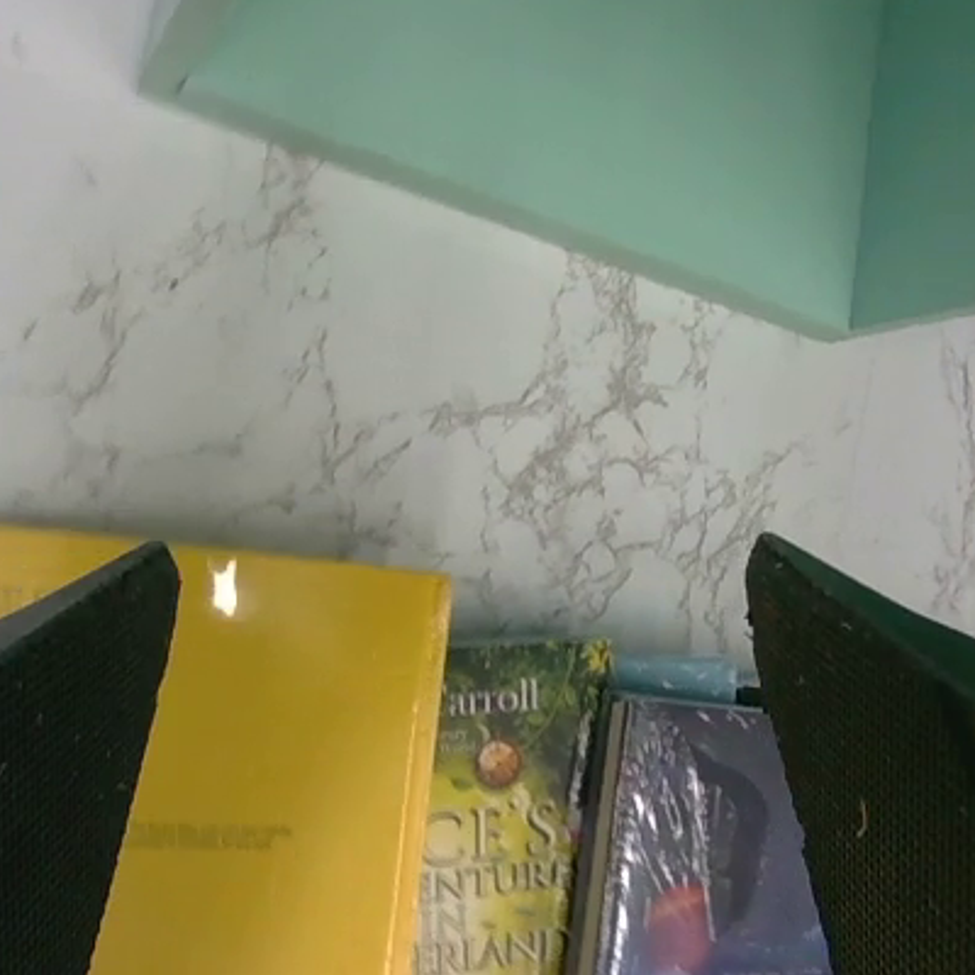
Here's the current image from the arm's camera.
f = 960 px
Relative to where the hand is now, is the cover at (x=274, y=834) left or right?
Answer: left
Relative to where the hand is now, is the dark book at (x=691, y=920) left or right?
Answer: right
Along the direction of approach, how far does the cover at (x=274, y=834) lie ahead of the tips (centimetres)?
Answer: 1.3
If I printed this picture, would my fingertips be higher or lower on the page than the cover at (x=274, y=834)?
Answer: higher
